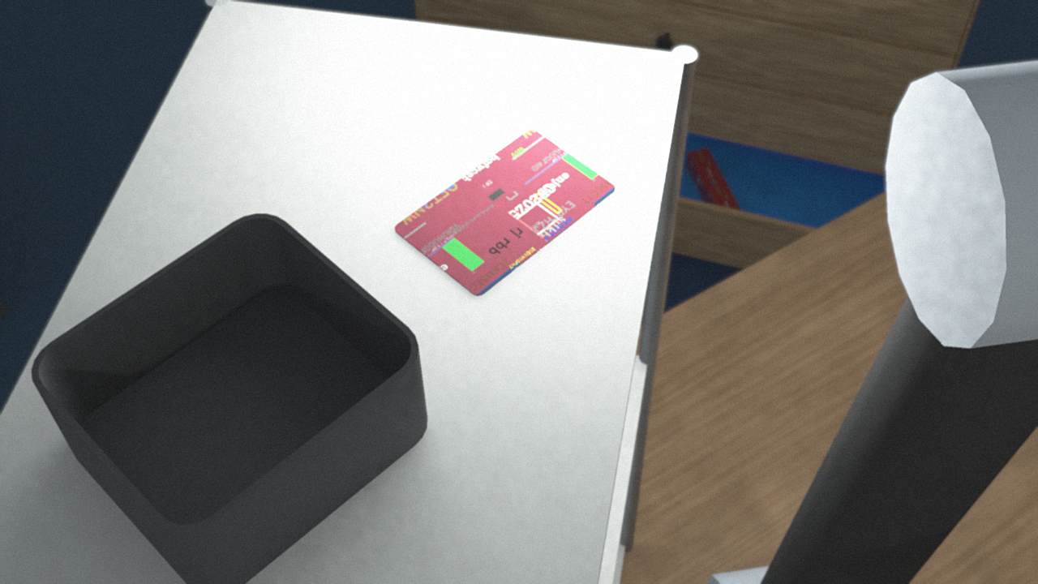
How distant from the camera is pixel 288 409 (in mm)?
486

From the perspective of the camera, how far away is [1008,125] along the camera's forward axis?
0.378m

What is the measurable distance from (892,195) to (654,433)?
0.653 metres

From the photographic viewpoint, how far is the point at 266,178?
56.5 cm

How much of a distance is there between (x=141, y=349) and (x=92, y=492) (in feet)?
0.186

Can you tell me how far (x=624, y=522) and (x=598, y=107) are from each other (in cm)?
47.6

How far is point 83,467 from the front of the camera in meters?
0.474

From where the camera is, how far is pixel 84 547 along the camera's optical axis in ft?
1.491

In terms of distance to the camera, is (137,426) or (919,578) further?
(919,578)

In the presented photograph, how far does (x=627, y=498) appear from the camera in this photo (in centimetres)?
95.2

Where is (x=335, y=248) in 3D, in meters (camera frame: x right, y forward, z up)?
(-0.078, 0.539, 0.019)

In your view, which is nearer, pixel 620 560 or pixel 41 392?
pixel 41 392

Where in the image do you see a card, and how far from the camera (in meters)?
(504, 211), 0.550 meters

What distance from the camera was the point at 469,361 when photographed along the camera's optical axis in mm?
503

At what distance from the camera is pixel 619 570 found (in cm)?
99.9

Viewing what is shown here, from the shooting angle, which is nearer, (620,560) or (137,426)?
(137,426)

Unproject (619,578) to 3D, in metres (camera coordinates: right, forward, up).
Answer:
(0.079, 0.995, -0.226)

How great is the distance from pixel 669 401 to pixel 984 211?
0.734 m
